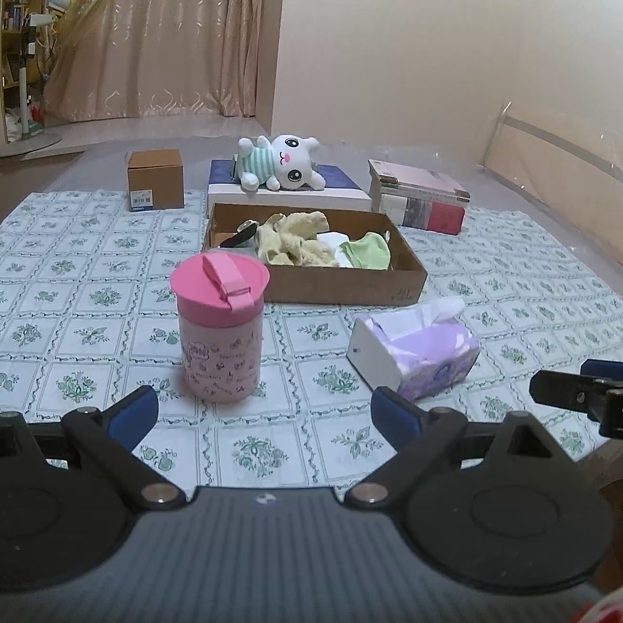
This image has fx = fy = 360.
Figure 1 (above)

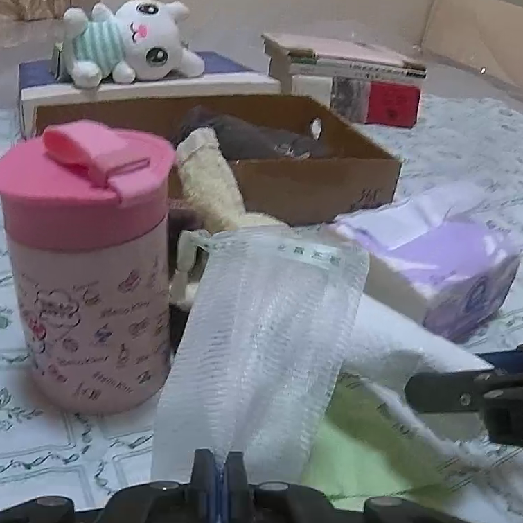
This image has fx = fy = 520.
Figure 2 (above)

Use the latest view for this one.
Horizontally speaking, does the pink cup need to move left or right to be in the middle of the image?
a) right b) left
a) right
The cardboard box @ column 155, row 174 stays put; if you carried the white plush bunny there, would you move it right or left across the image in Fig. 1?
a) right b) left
b) left
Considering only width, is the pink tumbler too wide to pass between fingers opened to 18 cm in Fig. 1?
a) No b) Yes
a) No
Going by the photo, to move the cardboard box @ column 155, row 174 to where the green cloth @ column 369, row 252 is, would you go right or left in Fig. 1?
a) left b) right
b) right
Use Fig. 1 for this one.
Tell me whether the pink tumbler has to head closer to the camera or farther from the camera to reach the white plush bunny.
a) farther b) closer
a) farther
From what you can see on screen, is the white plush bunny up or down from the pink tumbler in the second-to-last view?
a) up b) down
a) up
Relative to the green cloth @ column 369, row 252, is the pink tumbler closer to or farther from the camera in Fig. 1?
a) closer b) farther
a) closer
